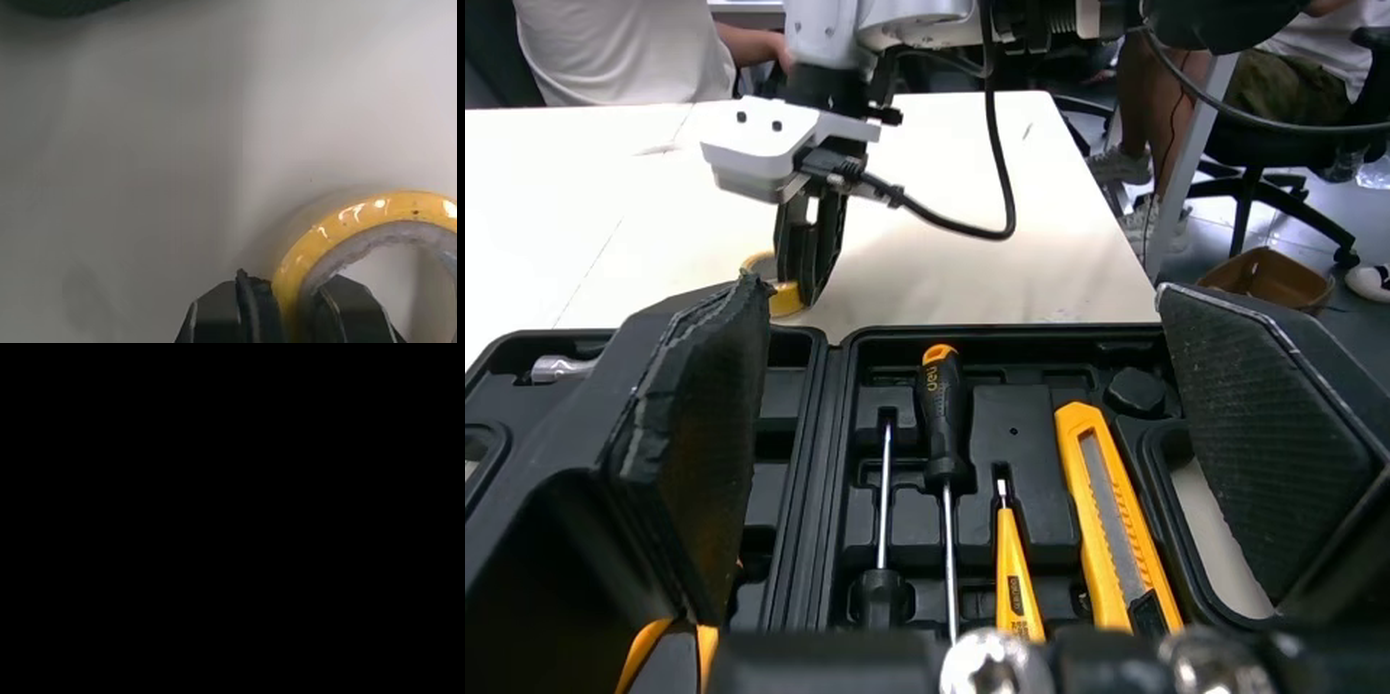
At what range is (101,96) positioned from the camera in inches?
3.83

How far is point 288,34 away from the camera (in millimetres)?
99

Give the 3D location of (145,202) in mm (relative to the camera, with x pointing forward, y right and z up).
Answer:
(98, -15, -6)

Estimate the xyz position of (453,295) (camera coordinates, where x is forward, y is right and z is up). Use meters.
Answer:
(0.104, 0.043, -0.024)

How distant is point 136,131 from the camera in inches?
3.85

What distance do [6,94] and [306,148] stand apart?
5.2 centimetres

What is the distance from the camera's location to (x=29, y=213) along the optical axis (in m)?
0.097

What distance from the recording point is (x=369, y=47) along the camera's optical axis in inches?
3.94

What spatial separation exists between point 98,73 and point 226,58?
0.073ft

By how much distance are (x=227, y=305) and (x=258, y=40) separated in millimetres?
46

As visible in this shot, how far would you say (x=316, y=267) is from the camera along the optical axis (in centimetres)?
8.7

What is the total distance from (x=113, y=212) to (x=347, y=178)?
4.2 centimetres

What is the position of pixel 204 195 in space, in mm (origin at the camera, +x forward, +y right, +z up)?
(98, -4, -4)

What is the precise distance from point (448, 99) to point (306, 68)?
1.05 inches

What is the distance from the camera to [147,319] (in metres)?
0.097

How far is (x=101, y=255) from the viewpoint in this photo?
9.8cm

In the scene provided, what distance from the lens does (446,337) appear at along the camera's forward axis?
0.104 meters

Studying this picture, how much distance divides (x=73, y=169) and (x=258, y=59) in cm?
3.7
